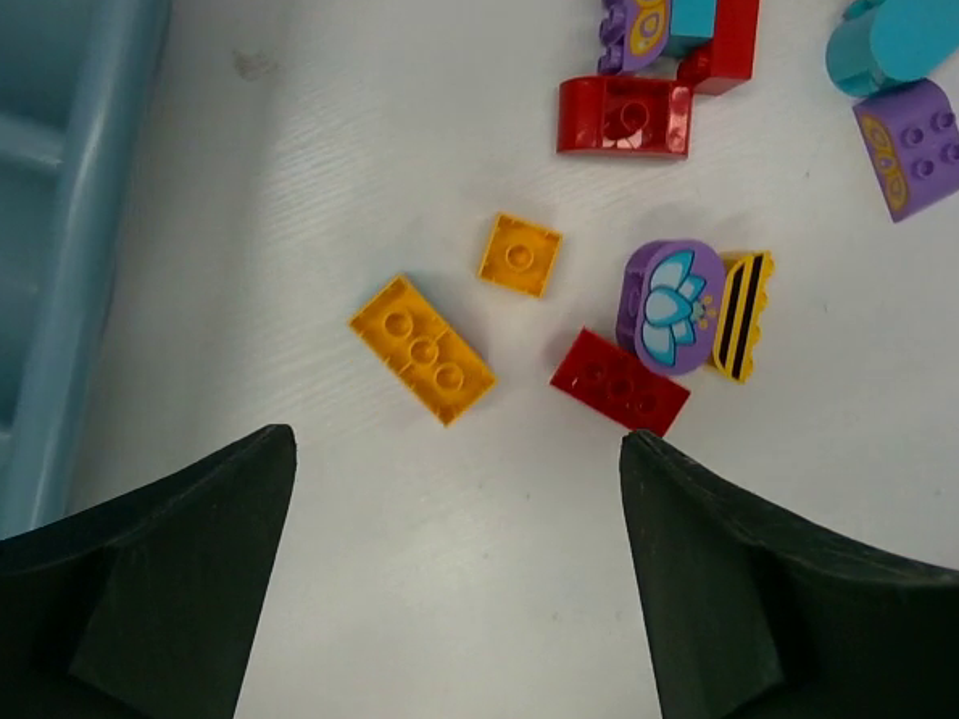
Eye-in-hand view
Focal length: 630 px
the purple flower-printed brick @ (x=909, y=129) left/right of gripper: right
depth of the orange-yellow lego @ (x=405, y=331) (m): 0.272
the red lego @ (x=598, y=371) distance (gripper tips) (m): 0.163
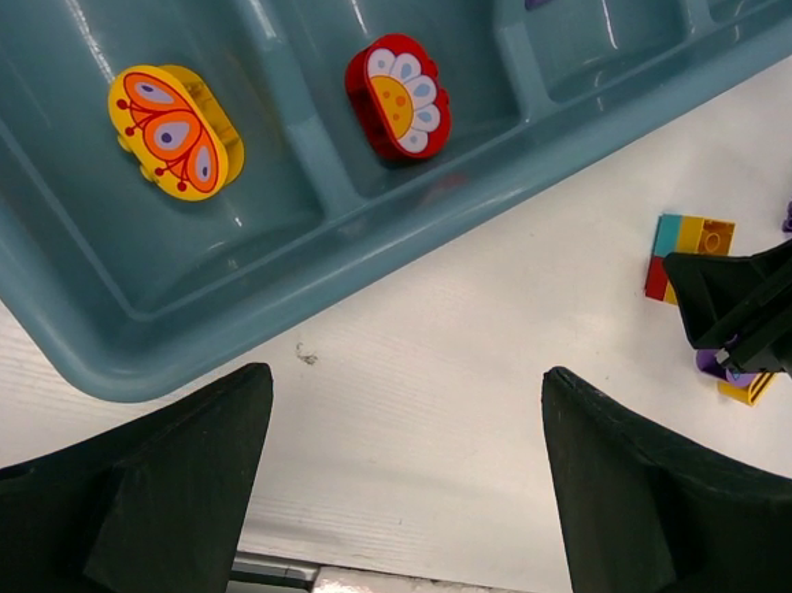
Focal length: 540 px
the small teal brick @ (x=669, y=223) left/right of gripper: right
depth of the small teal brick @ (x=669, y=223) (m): 0.388
